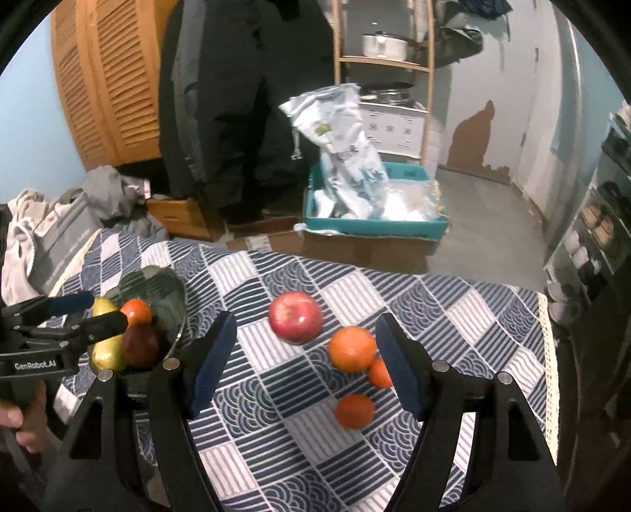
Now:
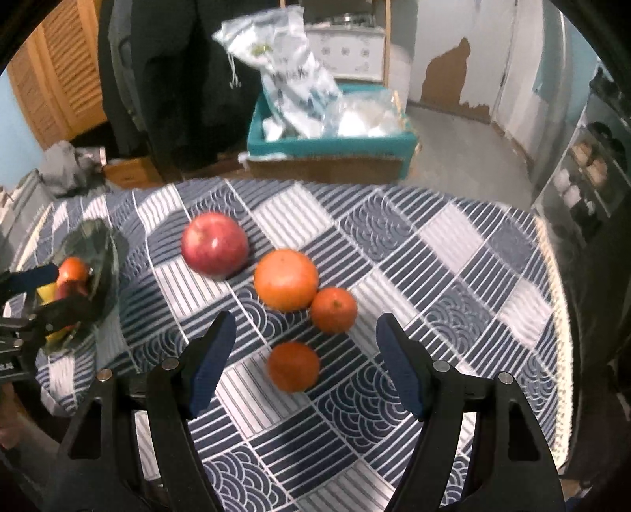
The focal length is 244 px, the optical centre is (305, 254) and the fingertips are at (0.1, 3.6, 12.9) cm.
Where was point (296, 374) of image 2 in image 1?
[360, 416]
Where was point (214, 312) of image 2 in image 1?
[290, 368]
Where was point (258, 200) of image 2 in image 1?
[325, 279]
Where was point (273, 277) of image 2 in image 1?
[345, 348]
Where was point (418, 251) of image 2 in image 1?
[445, 327]
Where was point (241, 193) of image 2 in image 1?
[310, 271]
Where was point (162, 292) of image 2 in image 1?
[243, 349]
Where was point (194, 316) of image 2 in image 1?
[272, 371]
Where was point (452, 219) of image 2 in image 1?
[472, 302]
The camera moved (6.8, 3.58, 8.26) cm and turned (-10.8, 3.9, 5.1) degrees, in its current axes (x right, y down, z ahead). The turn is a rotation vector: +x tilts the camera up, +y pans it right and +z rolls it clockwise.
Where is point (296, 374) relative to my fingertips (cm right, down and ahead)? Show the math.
Match in image 1: (360, 416)
Lens distortion: too large to triangulate
Depth ≈ 18.3 cm
Right of the camera ≈ -0.7 cm
Down from the camera ≈ 9.8 cm
From the fingertips = (right, down, depth) − fingertips = (-0.7, 9.8, 18.3) − (0.1, 3.6, 12.9) = (-0.8, 6.2, 5.4) cm
Between the fingers? no
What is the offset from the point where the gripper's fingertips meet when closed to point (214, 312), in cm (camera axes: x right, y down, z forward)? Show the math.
Match in image 1: (290, 368)
Lens distortion: too large to triangulate
Depth ≈ 24.8 cm
Right of the camera ≈ -9.9 cm
Down from the camera ≈ 6.3 cm
From the fingertips = (right, down, depth) − fingertips = (-9.9, 6.3, 24.8) − (0.1, 3.6, 12.9) = (-10.0, 2.7, 11.9) cm
Between the fingers? no
